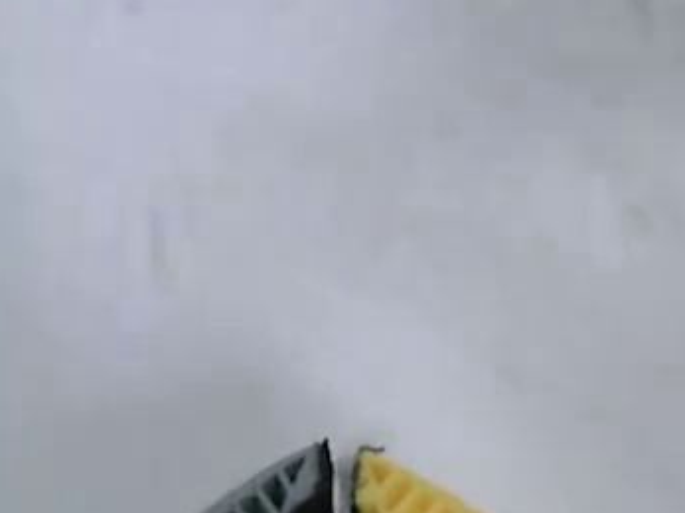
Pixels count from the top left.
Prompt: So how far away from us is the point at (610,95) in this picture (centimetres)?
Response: Its depth is about 14.5 cm.

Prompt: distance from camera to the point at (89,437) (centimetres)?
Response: Somewhere near 15.3 cm.

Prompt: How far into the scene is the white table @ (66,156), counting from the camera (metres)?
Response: Close to 0.161 m.

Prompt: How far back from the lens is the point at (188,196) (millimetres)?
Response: I'd say 156 mm.

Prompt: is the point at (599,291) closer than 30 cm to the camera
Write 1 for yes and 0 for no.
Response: 1

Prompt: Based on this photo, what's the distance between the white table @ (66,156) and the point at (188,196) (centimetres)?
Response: That's roughly 2.3 cm.

